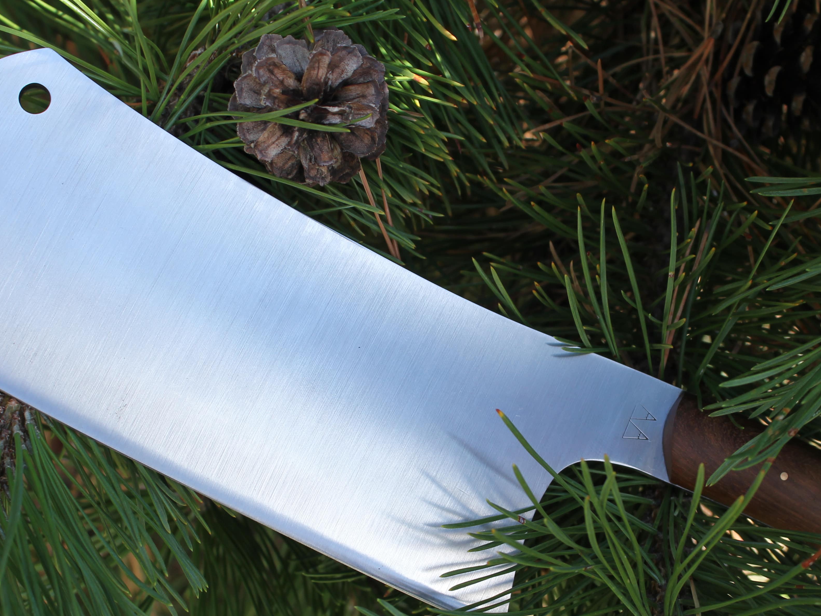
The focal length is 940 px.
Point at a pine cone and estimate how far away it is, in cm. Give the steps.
Location: (333, 105)
Opposite edges: (243, 55), (379, 154)
Size in pixels = √((379 - 243)² + (154 - 55)²) = 168 px
True size ≈ 4.4 cm
Depth = focal length · true size / size in pixels = 940 · 4.4 / 168 = 24.6 cm
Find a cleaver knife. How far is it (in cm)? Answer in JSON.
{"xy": [310, 360], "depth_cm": 25.8}
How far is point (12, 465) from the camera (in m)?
0.258
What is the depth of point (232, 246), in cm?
25.5
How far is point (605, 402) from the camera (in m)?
0.269
